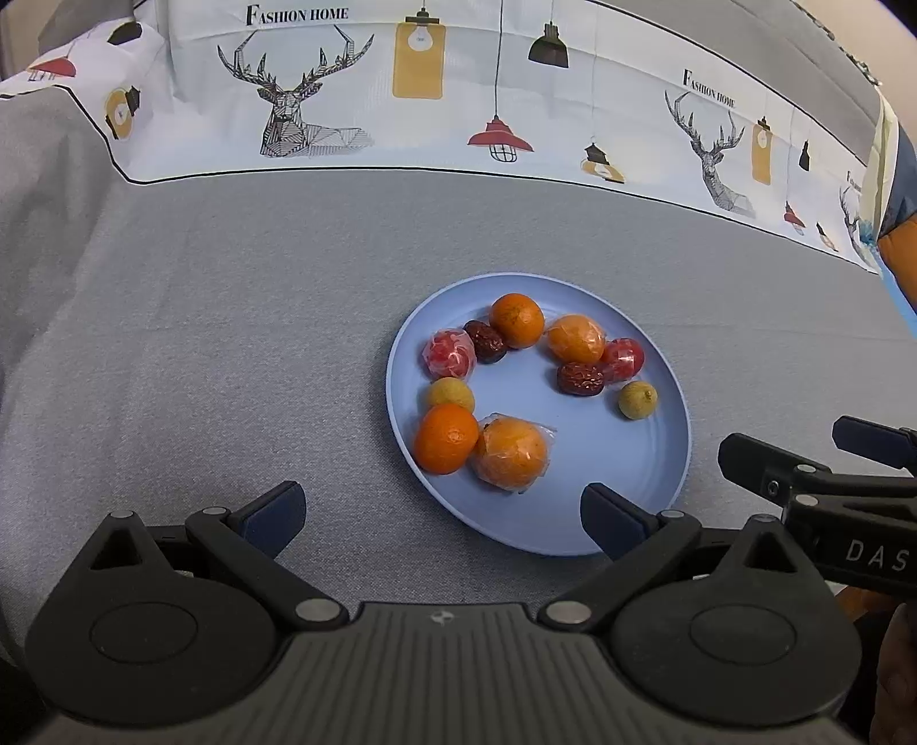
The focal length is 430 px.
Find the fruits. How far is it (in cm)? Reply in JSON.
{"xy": [510, 327], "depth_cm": 27.8}
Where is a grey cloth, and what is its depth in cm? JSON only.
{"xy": [230, 344], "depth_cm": 26.6}
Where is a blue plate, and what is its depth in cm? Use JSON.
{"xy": [630, 461], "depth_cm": 26.2}
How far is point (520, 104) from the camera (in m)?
0.461
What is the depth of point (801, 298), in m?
0.446
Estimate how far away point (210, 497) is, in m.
0.208
